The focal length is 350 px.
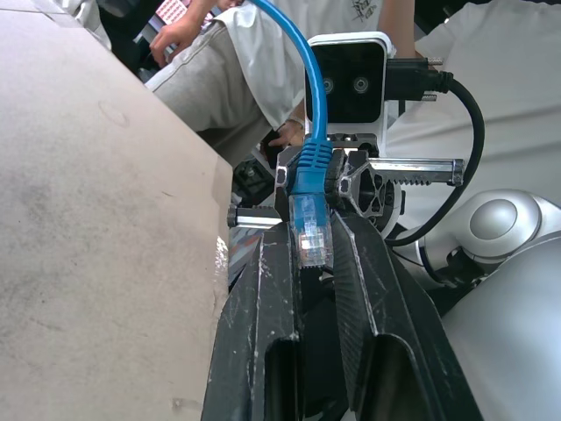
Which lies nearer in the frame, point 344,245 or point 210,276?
point 344,245

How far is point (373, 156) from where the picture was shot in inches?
6.52

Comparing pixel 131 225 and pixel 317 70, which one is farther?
pixel 131 225

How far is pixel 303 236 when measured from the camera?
3.77 inches

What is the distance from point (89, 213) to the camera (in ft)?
0.95

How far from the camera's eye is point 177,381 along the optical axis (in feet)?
0.81

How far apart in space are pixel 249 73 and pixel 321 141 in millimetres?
810

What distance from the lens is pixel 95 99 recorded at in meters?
0.42

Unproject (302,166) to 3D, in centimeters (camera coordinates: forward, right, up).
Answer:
(10.3, 0.6, 1.3)

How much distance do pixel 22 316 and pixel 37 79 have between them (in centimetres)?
27.0

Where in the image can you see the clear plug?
(312, 231)

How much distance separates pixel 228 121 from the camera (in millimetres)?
928

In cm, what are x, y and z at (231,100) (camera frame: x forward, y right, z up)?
(89.4, -12.6, 28.6)

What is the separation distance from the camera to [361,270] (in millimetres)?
70

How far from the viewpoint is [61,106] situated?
1.160ft

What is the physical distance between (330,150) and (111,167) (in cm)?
31.3

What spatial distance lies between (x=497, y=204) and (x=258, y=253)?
0.28 meters

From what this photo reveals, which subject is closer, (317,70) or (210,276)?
(317,70)
